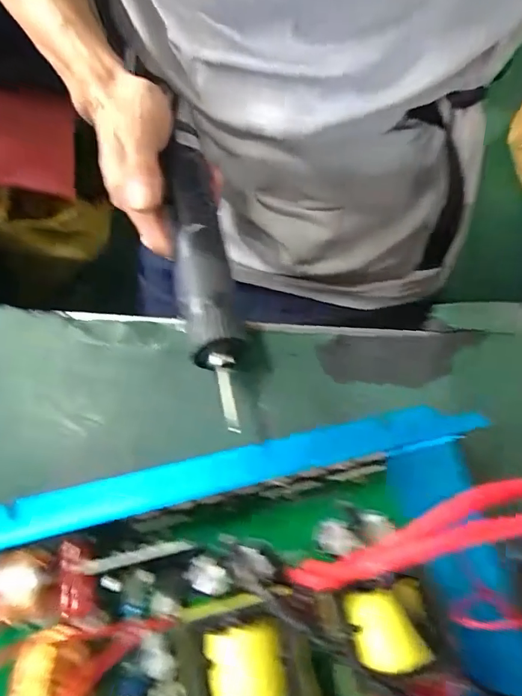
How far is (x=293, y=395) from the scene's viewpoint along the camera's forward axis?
0.879 ft

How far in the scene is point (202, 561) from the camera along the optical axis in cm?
19.8

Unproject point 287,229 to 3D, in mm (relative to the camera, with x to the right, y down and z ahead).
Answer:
(22, -101, 388)

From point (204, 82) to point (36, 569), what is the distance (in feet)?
1.08

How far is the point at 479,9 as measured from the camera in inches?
9.68

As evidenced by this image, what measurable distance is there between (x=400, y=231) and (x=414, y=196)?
3.0cm

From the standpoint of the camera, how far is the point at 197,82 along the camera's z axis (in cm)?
34.2

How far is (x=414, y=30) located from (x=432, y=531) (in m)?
0.27

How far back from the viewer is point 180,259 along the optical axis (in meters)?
0.27

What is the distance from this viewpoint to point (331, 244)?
40.1 centimetres

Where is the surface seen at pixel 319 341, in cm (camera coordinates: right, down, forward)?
(3.6, -0.4, 28.5)

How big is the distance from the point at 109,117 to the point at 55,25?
0.279ft

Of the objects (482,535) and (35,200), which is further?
(35,200)

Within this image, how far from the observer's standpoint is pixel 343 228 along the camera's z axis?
0.40 m

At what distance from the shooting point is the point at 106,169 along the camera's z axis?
31.2 centimetres

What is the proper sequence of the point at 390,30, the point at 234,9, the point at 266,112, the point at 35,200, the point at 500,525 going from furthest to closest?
the point at 35,200 > the point at 266,112 > the point at 234,9 > the point at 390,30 > the point at 500,525

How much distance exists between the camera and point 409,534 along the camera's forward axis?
141mm

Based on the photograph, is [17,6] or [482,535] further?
[17,6]

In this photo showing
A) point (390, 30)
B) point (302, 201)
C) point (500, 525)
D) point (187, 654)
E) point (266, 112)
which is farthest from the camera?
point (302, 201)

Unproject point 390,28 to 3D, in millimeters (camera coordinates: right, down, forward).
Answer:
(74, -182, 260)

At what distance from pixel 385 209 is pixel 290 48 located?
14.7cm

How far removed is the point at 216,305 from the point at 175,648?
162 millimetres

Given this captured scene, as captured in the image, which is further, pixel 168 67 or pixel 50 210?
pixel 50 210
